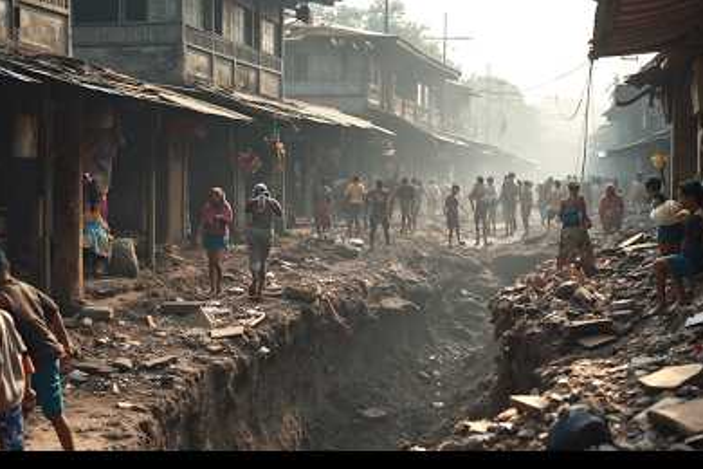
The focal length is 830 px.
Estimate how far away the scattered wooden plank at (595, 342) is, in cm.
857.0
